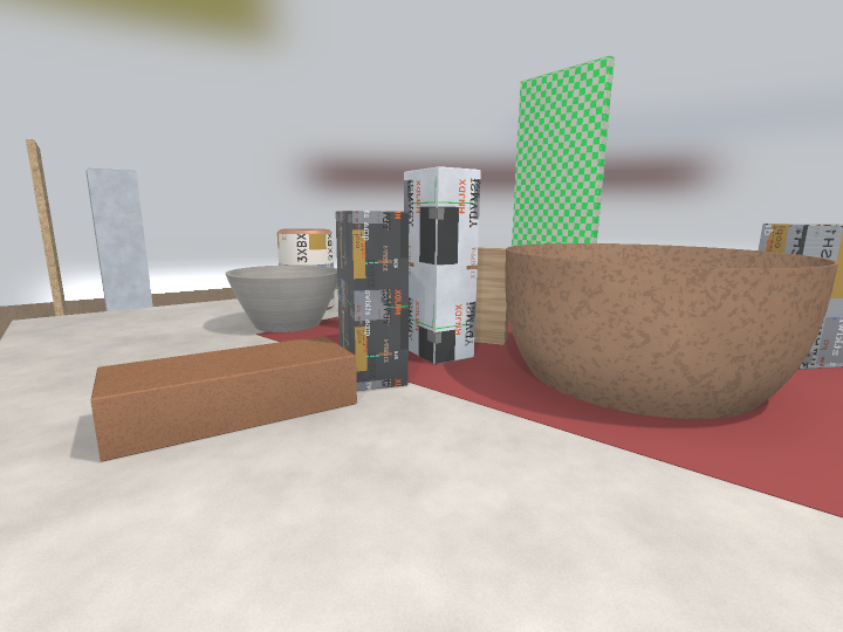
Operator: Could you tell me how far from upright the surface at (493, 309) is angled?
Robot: 0 deg
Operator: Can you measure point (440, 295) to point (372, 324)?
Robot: 0.082m
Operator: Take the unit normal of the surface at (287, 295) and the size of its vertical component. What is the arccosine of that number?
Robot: 68 deg
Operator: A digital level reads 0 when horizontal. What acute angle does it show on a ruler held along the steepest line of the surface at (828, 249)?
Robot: 90 deg
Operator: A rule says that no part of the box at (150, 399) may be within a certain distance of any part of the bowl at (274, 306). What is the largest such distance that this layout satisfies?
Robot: 0.137m
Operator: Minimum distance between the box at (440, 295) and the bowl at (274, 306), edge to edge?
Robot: 0.107m
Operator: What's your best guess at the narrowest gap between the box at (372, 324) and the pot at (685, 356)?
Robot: 0.082m
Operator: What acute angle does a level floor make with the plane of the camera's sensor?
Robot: 77 deg
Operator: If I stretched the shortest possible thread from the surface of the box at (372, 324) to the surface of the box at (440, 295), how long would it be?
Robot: 0.024m
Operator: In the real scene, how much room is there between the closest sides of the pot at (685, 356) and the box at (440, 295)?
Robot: 0.026m
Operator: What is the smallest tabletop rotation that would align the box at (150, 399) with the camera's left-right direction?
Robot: 32 deg
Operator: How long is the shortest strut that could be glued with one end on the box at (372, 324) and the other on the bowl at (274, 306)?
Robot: 0.082m
